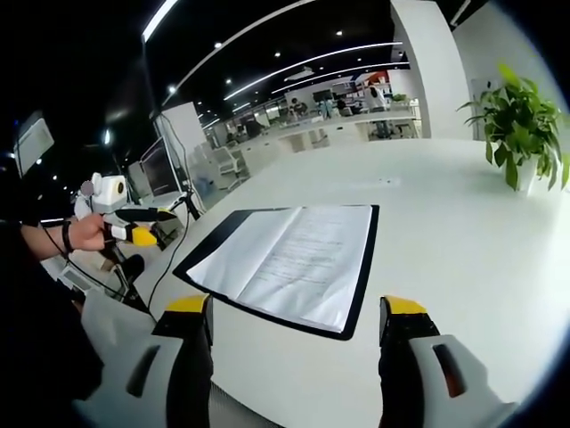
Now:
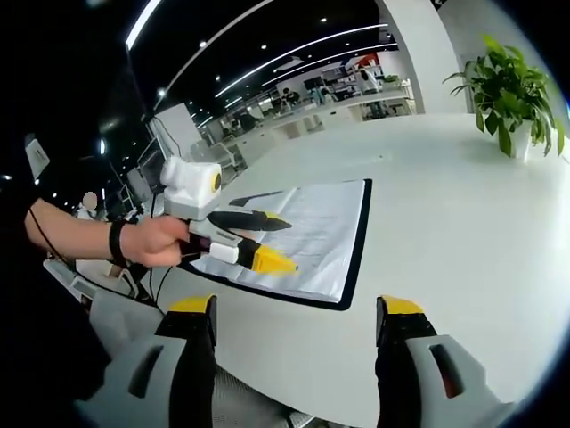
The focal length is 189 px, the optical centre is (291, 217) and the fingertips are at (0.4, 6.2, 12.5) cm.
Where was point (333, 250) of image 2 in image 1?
[338, 279]
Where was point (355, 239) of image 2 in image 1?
[361, 269]
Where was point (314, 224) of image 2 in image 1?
[320, 249]
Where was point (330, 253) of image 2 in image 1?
[335, 283]
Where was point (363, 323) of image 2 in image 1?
[365, 354]
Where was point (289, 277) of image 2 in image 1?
[293, 303]
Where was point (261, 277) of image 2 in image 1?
[263, 300]
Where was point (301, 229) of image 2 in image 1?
[306, 253]
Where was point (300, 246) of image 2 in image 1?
[305, 271]
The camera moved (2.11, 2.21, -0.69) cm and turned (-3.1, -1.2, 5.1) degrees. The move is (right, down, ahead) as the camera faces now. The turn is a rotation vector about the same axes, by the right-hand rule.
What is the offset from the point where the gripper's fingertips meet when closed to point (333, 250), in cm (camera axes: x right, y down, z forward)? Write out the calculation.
In image 1: (338, 279)
Lens distortion: too large to triangulate
Estimated depth ≈ 27.5 cm
Right of the camera = (x - centre x) · depth / focal length = (333 - 291) · 27.5 / 189 = 6.1 cm
Down from the camera = (y - centre y) · depth / focal length = (250 - 217) · 27.5 / 189 = 4.8 cm
From the fingertips = (right, down, depth) - fingertips = (6.1, 4.8, 27.5) - (0.4, 6.2, 12.5) = (5.7, -1.4, 15.0) cm
Between the fingers? no
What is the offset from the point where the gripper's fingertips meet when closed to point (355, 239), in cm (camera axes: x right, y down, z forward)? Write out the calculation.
In image 1: (361, 269)
Lens distortion: too large to triangulate
Estimated depth ≈ 28.6 cm
Right of the camera ≈ 10.1 cm
Down from the camera ≈ 3.4 cm
From the fingertips = (right, down, depth) - fingertips = (10.1, 3.4, 28.6) - (0.4, 6.2, 12.5) = (9.7, -2.8, 16.1) cm
Between the fingers? no
